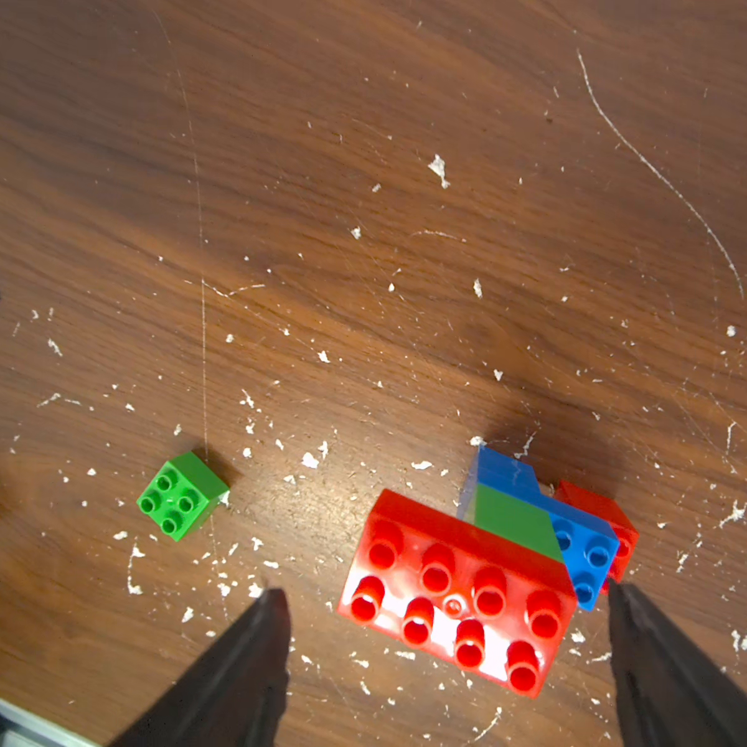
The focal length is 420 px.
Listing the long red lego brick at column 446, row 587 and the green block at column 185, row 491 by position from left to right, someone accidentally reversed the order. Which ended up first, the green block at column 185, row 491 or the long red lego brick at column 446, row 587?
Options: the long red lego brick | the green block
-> the long red lego brick
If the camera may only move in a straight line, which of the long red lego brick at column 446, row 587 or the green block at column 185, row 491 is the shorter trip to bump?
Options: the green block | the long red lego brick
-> the long red lego brick
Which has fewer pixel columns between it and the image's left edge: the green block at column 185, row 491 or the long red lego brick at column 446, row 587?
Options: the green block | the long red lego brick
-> the green block
